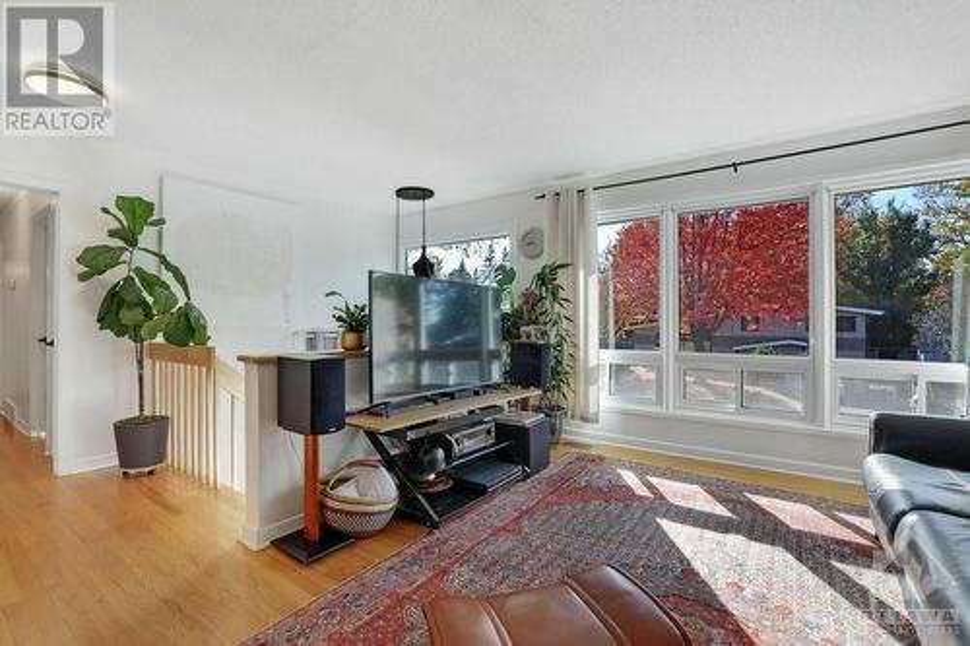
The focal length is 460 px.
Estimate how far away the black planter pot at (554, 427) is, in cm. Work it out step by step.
Edges: (552, 407), (559, 443)
Real size ≈ 31.7 cm
Size in pixels = sqrt((559 - 552)^2 + (443 - 407)^2) = 37 px
Depth = focal length * real size / size in pixels = 460 * 31.7 / 37 = 394.1 cm
